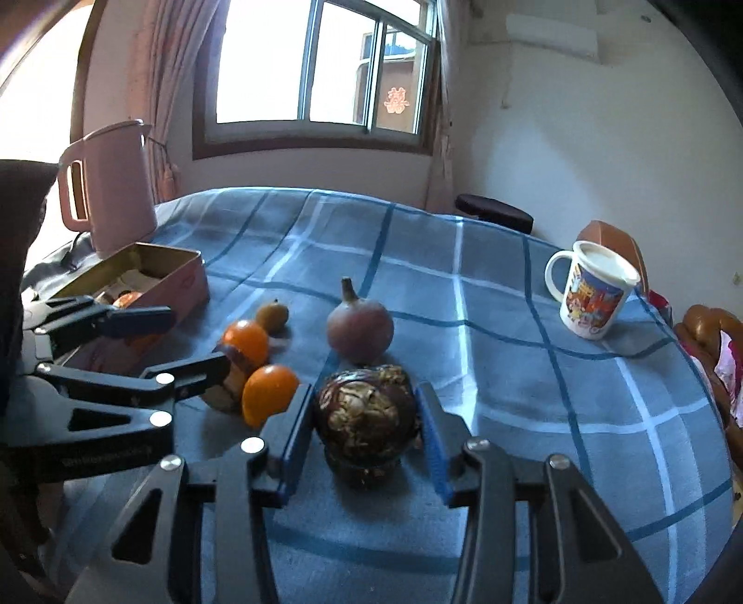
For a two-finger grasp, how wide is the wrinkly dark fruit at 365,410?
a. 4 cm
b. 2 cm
a.
